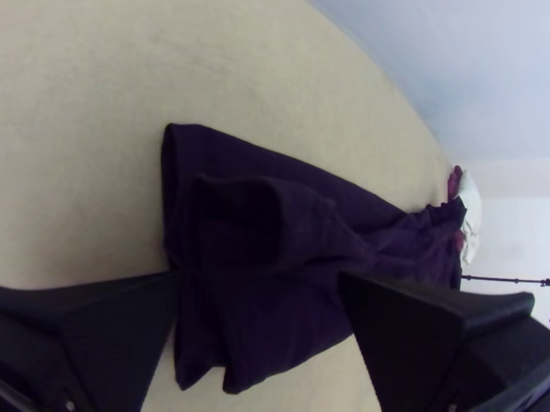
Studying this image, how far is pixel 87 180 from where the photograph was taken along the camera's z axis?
10.2 centimetres

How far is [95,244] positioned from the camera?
0.343ft

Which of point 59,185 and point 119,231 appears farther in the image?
point 119,231

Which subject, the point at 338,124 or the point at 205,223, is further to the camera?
the point at 338,124

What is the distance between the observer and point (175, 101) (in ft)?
0.438

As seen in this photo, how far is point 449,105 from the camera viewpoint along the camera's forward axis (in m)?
0.572

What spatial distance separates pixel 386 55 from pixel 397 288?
1.758 ft

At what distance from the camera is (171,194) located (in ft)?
0.410

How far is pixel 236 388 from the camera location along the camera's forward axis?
0.129 meters

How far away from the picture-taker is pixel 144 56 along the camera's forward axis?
11.9cm

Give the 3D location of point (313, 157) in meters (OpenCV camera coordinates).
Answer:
(0.032, -0.040, 0.212)

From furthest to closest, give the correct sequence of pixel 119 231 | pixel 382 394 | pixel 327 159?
pixel 327 159 > pixel 119 231 > pixel 382 394

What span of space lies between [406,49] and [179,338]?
0.573 m

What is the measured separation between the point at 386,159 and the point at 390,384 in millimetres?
292

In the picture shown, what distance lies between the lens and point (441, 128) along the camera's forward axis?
2.362 ft

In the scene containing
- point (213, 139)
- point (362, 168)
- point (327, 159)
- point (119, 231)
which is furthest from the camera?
point (362, 168)

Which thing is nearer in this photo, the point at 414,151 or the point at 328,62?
the point at 328,62

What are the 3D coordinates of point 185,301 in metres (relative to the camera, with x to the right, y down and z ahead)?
(-0.045, 0.048, 0.120)

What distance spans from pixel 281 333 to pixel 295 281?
0.112 feet

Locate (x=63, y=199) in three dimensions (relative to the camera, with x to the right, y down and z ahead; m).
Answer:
(-0.098, -0.004, 0.094)

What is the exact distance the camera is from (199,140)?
132 mm

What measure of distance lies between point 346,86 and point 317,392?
1.060 feet
